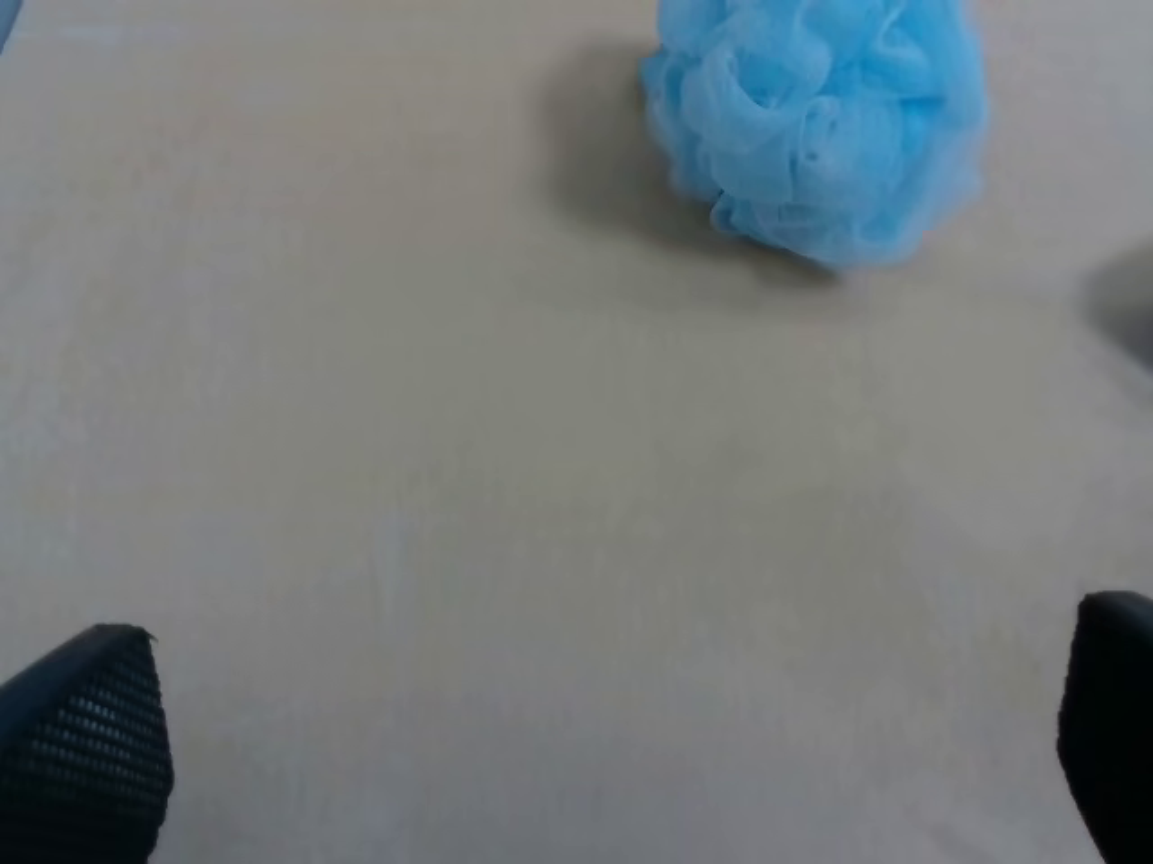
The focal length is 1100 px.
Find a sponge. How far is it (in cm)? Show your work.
Position in the image: (820, 119)
Endpoints: (654, 135), (982, 135)
Apparent span = 982 - 654 = 328 px
Actual span: about 12.8 cm
Depth = focal length * actual span / apparent span = 1100 * 12.8 / 328 = 42.9 cm
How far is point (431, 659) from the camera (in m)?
0.37
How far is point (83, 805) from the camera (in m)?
0.10
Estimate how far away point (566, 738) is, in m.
0.36
